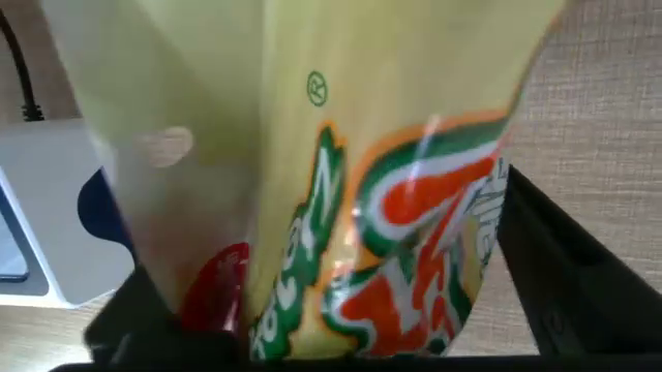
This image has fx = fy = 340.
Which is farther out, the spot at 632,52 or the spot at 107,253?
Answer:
The spot at 107,253.
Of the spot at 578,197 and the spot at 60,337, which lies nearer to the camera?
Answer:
The spot at 578,197.
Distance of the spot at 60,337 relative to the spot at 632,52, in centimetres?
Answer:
37.8 cm.
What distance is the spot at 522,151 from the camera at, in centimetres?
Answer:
14.8 cm.
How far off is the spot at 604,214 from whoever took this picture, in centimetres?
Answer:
14.5 cm.
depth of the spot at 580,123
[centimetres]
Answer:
14.1 cm.
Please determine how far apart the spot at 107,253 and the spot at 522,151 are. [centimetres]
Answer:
23.0 cm.
